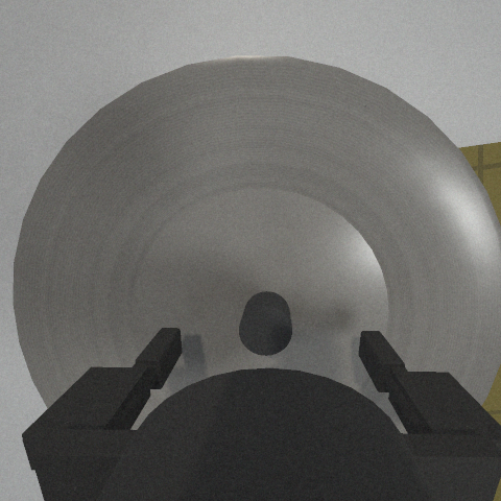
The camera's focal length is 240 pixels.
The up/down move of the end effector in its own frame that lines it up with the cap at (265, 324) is 9 mm up.
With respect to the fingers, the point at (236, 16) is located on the left.
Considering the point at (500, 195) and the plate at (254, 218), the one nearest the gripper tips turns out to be the plate at (254, 218).
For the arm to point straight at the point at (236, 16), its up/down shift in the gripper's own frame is 142 mm up.
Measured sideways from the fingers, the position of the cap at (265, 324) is 2 mm to the left.
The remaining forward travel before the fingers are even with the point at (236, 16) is 36 mm.
